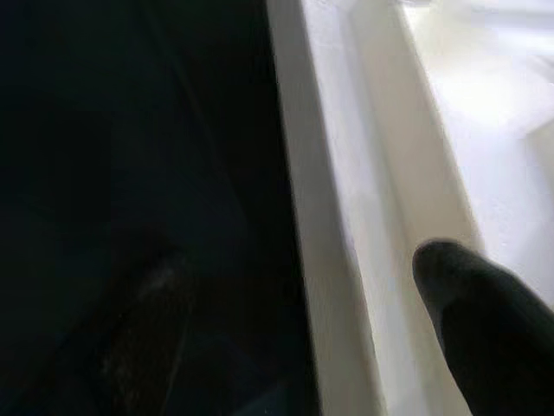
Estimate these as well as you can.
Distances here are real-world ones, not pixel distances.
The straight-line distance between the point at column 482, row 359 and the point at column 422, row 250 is 0.033 m.
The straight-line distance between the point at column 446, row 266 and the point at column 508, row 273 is 0.012 m.
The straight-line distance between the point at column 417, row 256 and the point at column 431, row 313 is 0.017 m.
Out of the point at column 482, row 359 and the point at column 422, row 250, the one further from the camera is the point at column 422, row 250.
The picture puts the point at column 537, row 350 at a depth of 0.060 m.
